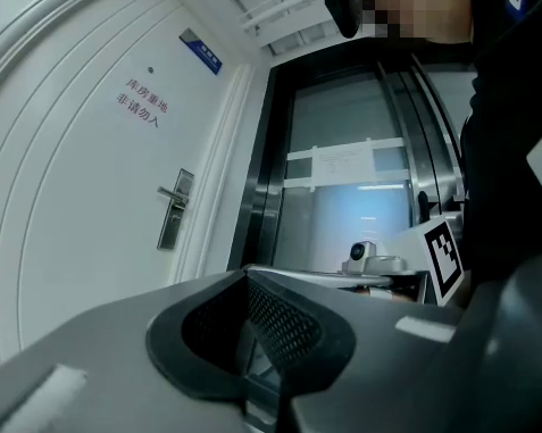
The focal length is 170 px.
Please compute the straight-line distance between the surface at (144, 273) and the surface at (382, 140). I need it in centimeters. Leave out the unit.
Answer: 124
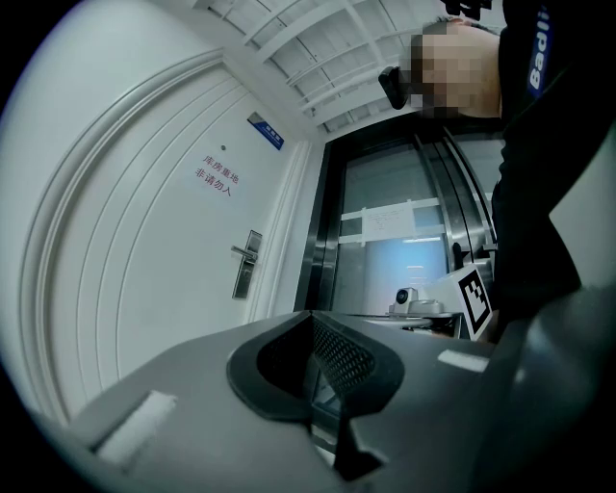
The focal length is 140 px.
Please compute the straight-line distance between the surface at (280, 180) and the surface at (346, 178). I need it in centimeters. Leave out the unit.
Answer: 63
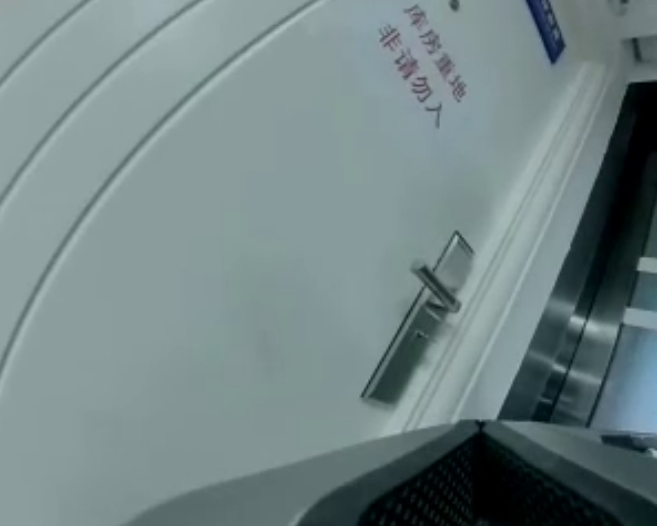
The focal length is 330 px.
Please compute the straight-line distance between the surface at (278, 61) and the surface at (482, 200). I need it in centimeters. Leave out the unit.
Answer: 43
